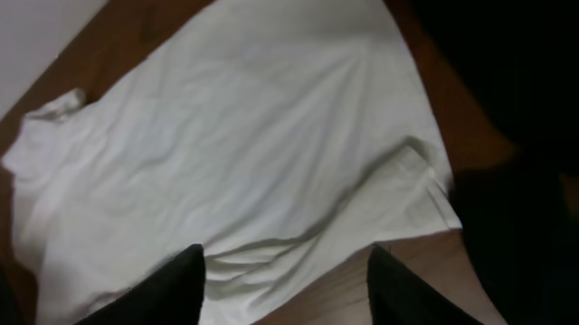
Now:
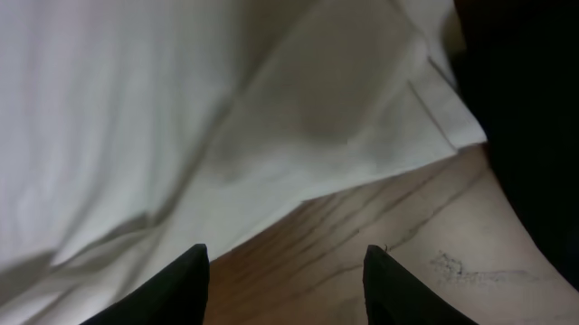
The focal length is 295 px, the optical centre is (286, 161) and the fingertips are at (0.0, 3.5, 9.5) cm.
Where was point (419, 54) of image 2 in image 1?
[430, 174]
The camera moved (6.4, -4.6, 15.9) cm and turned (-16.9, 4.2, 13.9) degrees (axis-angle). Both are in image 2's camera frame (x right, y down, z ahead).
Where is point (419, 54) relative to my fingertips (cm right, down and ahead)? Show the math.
In image 1: (430, 174)
Lens distortion: too large to triangulate
Depth by eye ≈ 11.2 cm
Right of the camera = (x − centre x) × depth / focal length = (419 − 286) × 11.2 / 295 = 5.0 cm
Down from the camera = (y − centre y) × depth / focal length = (54 − 161) × 11.2 / 295 = -4.1 cm
From the fingertips = (right, down, depth) − fingertips = (5.0, -4.1, 11.2) − (0.0, 3.5, 9.5) = (5.0, -7.6, 1.7) cm
If I closed now, would that point be between the fingertips? no
